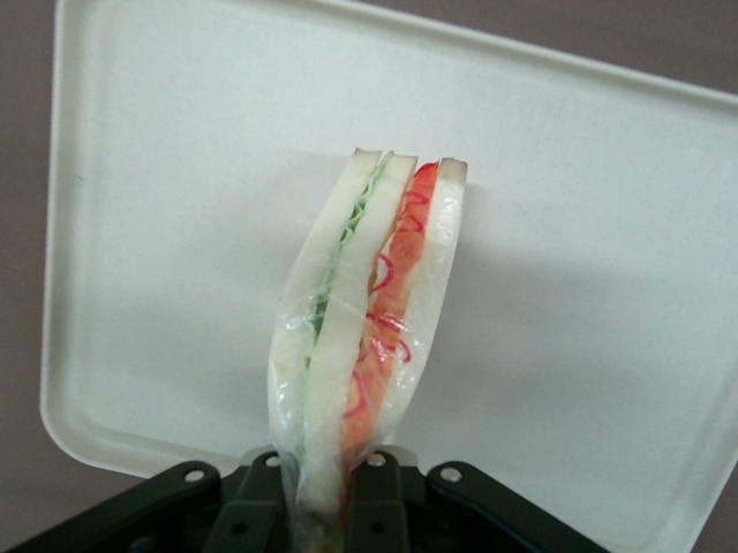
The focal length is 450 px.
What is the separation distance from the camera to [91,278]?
240 mm

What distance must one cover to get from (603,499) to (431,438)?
10.9 centimetres

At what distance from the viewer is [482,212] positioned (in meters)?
0.221

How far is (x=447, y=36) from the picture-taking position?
0.664ft

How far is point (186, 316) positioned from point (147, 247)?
1.64 inches

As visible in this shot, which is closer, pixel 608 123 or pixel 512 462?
pixel 608 123

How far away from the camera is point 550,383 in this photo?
0.795ft

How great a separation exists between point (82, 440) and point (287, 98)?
0.749 ft

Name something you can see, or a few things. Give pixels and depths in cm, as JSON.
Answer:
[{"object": "sandwich", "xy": [363, 346], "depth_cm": 12.8}, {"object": "tray", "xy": [173, 173], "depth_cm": 22.4}]

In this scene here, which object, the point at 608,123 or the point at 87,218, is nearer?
the point at 608,123

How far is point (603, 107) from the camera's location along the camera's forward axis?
0.207m

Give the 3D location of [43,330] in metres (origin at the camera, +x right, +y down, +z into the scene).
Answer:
(-0.186, 0.027, 0.251)

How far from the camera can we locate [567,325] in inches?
9.19

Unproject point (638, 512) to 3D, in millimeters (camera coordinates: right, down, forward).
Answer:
(157, 135, 262)

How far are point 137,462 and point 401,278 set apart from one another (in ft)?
0.723

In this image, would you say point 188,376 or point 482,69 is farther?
point 188,376

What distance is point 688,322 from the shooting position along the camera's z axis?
230 millimetres

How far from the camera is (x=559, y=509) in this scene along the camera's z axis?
0.263 m
